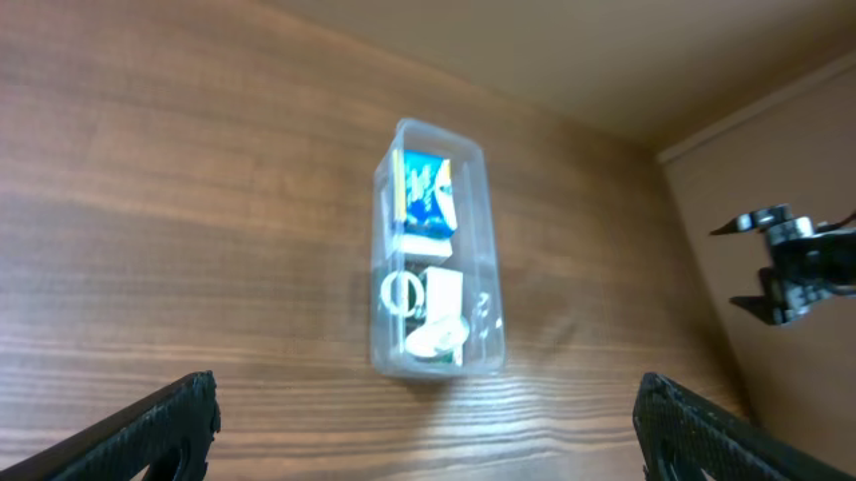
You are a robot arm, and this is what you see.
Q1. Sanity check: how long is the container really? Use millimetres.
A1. About 315 mm, I think.

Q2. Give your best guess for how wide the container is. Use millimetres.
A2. 156 mm

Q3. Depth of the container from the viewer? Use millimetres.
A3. It's about 541 mm away.

